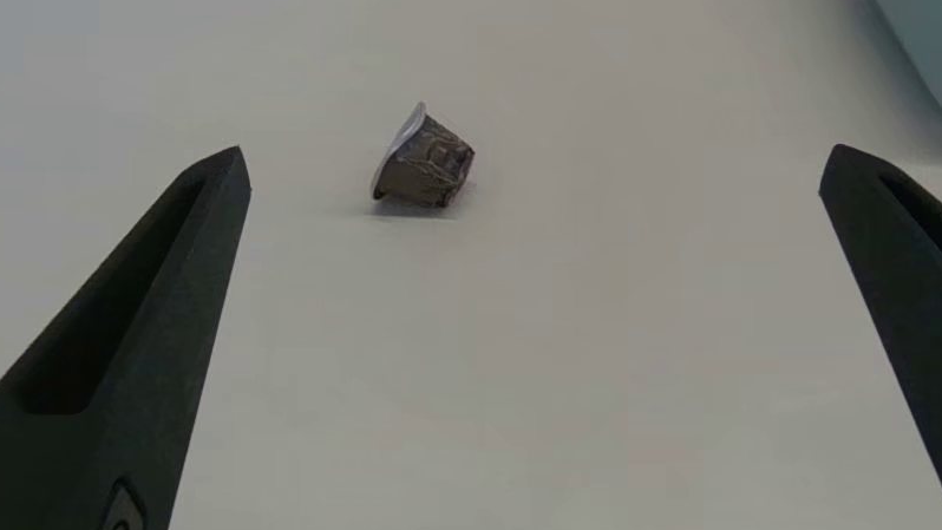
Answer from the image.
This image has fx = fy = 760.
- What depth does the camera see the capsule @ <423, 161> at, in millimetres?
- 252 millimetres
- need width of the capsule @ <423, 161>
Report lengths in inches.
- 1.1 inches
